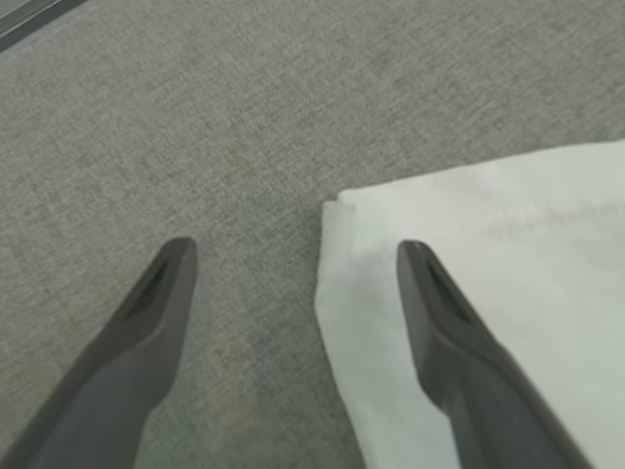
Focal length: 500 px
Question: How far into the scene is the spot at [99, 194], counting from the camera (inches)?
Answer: about 5 inches

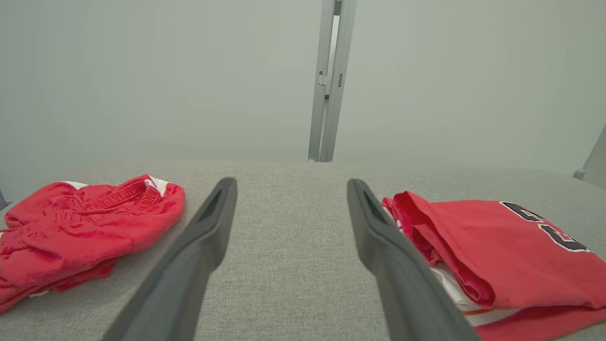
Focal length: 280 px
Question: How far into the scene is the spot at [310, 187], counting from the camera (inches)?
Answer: about 17 inches

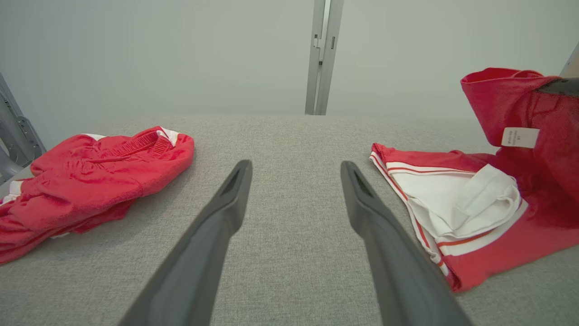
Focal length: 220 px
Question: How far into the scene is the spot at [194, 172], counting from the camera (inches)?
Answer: about 11 inches

